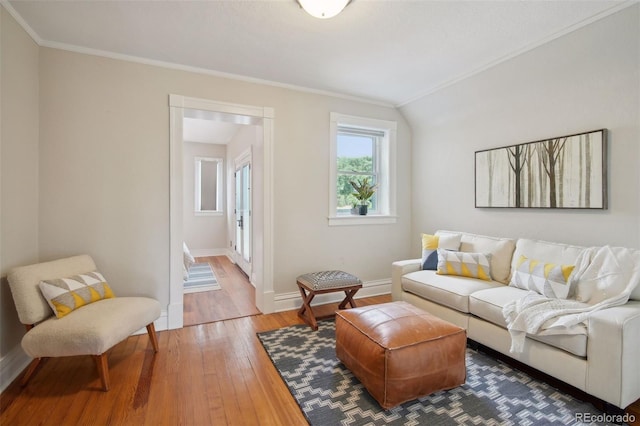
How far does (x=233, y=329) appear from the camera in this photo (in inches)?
115

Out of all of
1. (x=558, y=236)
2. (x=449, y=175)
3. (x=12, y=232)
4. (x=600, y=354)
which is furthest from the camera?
(x=449, y=175)

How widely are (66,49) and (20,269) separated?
190cm

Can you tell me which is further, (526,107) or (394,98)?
(394,98)

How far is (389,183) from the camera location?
415 cm

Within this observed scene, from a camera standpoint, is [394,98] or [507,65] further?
[394,98]

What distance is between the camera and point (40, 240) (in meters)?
2.49

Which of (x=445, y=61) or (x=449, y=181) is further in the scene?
(x=449, y=181)

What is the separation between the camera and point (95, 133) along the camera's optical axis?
2.66m

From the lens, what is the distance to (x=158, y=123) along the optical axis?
9.37 ft

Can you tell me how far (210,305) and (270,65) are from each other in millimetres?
2840

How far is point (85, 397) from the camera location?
186cm

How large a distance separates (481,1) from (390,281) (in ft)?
10.6

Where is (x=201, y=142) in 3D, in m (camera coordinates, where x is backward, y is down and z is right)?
(-6.77, -1.64, -2.75)

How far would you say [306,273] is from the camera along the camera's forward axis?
3527 millimetres

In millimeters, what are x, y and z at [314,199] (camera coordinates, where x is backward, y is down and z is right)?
(-3588, -166, -68)

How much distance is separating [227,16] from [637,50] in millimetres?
2986

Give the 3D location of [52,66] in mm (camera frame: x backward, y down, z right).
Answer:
(-2512, -1263, -2306)

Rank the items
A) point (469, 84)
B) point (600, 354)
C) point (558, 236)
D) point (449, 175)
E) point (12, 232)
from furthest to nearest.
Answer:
1. point (449, 175)
2. point (469, 84)
3. point (558, 236)
4. point (12, 232)
5. point (600, 354)

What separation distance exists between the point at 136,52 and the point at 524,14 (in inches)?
127

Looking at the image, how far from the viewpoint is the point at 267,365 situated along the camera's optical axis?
7.40ft

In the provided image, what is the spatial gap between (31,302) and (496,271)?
3.73 meters

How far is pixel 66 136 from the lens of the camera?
2564mm
